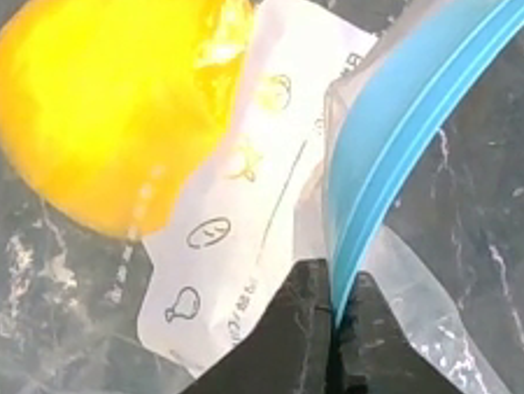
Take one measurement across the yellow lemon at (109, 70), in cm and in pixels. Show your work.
True span ≈ 6.9 cm
Opposite edges: (19, 10), (217, 142)
Span in pixels = sqrt((217 - 19)^2 + (142 - 10)^2) = 238 px
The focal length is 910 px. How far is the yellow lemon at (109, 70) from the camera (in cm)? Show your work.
Depth = focal length * true span / span in pixels = 910 * 6.9 / 238 = 26.4 cm
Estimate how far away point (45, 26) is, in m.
0.259
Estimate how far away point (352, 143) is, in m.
0.125
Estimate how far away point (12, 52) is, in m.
0.259
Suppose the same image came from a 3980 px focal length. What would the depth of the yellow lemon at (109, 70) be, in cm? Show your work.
Depth = focal length * true span / span in pixels = 3980 * 6.9 / 238 = 115.4 cm
